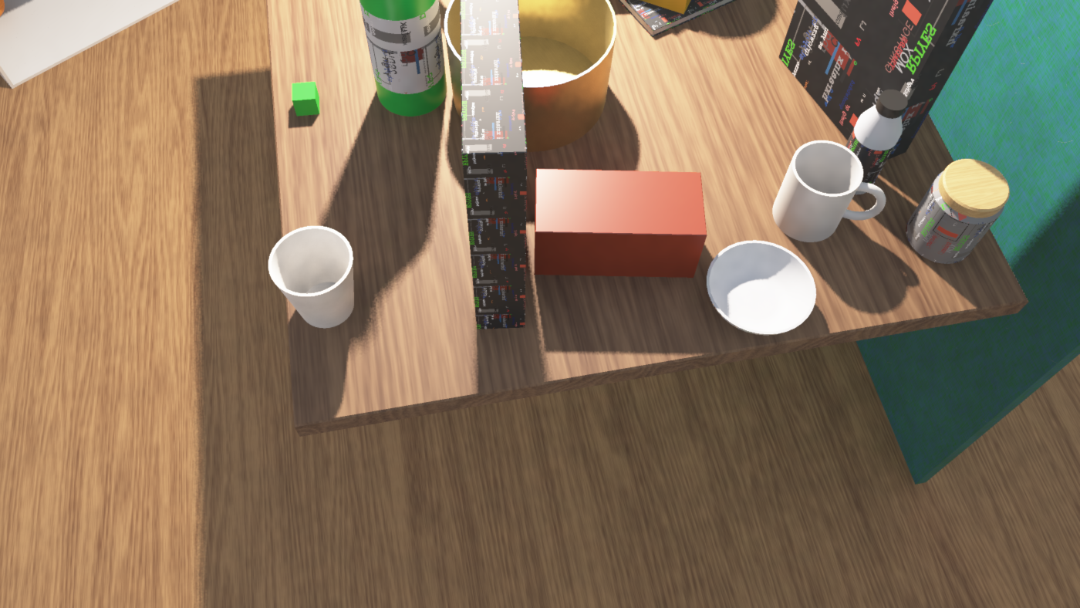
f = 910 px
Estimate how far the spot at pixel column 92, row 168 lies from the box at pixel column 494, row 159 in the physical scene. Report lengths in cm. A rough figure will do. That's roughly 151 centimetres.
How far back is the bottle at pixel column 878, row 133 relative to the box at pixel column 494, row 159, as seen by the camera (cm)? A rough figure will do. Depth difference is 26 centimetres.
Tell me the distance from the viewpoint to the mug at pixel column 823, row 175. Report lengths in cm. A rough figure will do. 105 centimetres or so.
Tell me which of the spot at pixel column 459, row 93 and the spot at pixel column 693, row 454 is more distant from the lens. The spot at pixel column 693, row 454 is the farther one.
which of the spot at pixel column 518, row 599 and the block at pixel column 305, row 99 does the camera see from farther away the spot at pixel column 518, row 599
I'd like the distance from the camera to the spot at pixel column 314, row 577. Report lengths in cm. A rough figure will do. About 151 centimetres.
